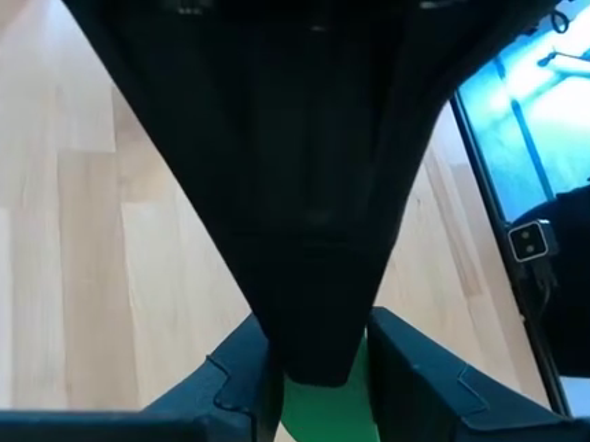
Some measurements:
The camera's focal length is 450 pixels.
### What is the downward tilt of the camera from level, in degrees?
52

